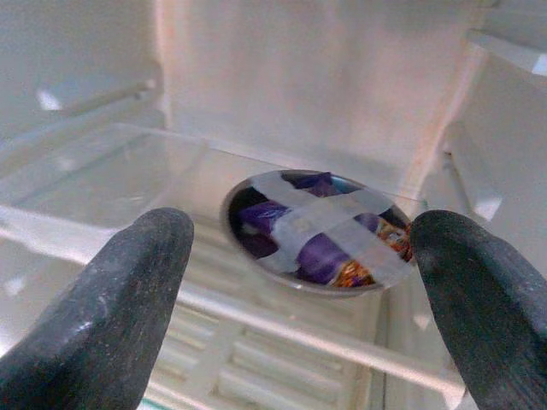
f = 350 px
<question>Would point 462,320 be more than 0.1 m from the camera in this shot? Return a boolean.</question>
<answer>False</answer>
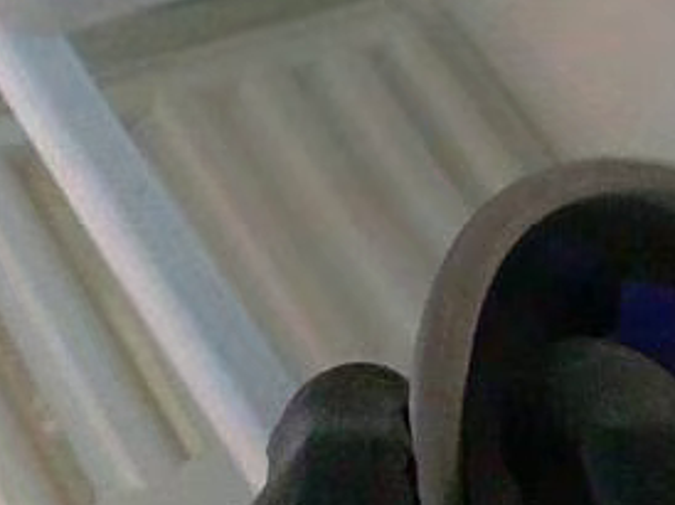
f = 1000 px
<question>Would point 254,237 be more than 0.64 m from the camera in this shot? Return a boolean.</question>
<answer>False</answer>
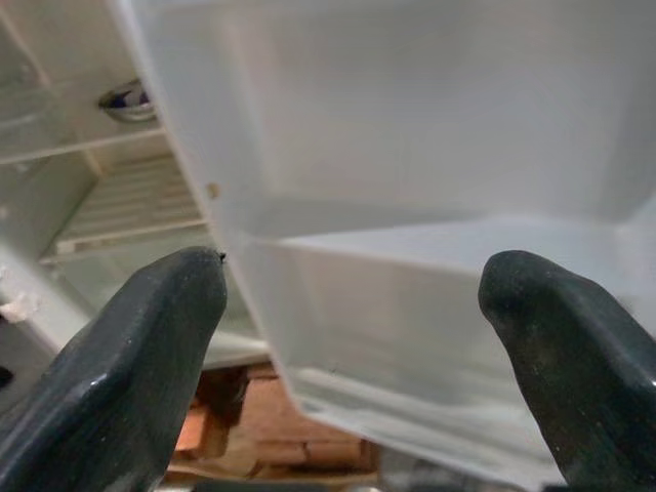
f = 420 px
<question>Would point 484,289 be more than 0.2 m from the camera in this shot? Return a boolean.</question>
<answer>False</answer>
